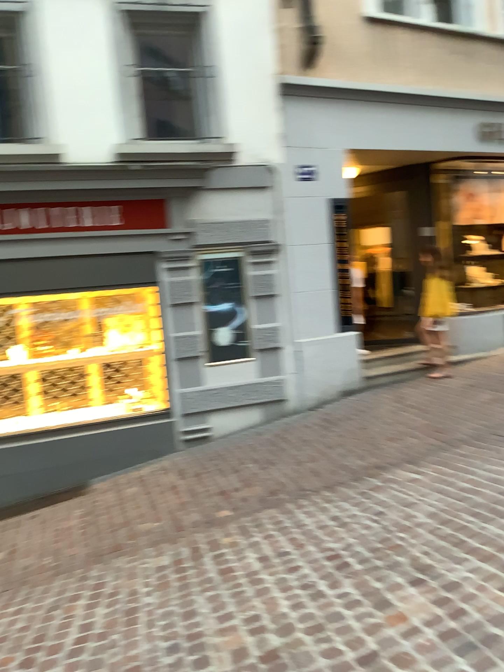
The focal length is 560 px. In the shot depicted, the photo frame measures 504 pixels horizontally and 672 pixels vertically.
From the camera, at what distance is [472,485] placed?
3.46 metres

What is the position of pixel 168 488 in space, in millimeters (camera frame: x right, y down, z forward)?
(-647, 1247, 4371)

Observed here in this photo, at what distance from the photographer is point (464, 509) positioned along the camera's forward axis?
3.20 m

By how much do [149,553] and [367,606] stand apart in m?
1.56

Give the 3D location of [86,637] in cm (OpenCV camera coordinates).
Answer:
(-80, 151, 273)

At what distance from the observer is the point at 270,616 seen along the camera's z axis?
2.56 metres

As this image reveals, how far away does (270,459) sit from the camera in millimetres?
4621

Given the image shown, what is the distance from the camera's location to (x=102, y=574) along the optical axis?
340cm

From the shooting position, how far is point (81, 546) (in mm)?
3855

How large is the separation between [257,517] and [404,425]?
5.96 ft

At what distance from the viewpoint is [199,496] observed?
4188 mm

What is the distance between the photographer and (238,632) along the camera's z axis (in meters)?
2.51

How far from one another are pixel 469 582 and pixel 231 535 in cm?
149

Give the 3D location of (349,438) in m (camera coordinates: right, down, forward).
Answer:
(0.84, 0.93, 4.76)

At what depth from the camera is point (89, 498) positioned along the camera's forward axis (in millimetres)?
4457
